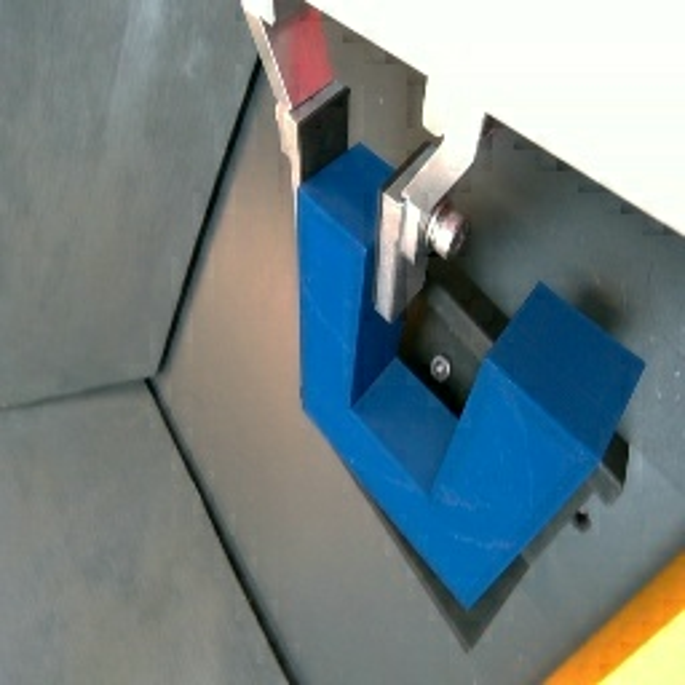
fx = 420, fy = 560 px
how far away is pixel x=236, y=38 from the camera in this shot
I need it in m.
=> 0.269 m
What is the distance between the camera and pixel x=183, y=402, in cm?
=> 35.5 cm
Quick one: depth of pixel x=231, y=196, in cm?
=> 30.5 cm
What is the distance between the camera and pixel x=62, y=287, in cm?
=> 33.5 cm
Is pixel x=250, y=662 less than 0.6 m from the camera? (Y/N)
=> Y
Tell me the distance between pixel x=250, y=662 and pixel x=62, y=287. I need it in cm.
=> 26.2 cm
